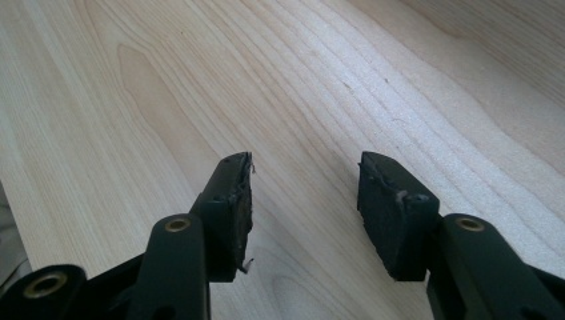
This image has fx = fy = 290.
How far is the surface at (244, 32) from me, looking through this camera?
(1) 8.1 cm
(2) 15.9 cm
(2)
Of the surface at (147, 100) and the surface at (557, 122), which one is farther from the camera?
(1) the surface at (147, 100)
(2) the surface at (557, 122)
(1)
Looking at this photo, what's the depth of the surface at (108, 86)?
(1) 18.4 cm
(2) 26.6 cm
(1)
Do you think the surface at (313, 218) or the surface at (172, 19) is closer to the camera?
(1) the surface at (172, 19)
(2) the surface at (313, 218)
(2)
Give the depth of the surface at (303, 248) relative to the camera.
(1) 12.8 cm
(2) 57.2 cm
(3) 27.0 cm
(1)
